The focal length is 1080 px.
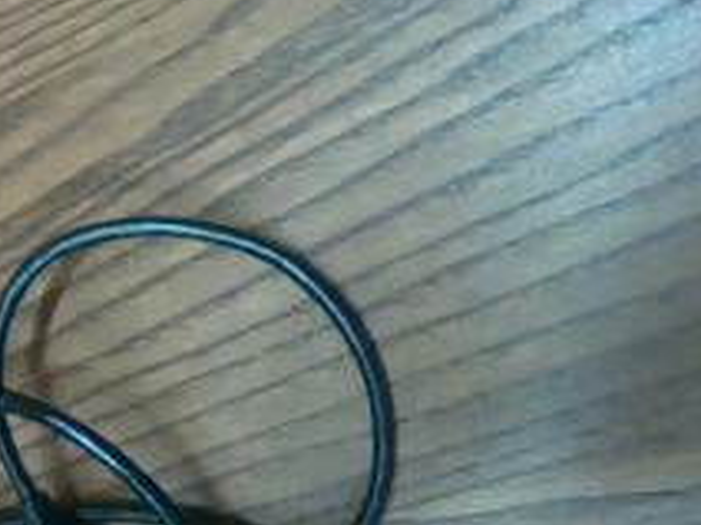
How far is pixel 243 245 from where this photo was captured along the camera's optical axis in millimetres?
239

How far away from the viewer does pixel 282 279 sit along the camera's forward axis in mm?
240

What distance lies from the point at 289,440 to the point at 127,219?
63 millimetres

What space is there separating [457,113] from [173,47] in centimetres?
6.7

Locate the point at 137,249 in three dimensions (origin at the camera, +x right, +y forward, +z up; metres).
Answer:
(-0.051, 0.251, 0.003)

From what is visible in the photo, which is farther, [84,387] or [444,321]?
[84,387]

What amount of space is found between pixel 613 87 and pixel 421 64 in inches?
1.49

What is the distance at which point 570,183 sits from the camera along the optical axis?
22.1cm

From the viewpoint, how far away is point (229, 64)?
24.1 cm

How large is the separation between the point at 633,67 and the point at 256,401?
105 millimetres

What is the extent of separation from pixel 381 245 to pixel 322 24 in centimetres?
4.9

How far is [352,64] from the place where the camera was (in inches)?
9.14

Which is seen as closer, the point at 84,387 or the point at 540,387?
the point at 540,387

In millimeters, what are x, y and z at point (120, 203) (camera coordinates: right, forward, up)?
(-55, 251, 14)

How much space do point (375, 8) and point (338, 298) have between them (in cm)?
6.2

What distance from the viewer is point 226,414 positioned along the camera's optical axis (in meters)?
0.247

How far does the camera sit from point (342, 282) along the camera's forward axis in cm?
23.6

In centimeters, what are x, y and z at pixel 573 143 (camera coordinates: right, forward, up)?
(4.2, 22.0, 2.3)

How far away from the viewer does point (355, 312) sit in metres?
0.236

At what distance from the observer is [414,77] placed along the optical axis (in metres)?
0.228
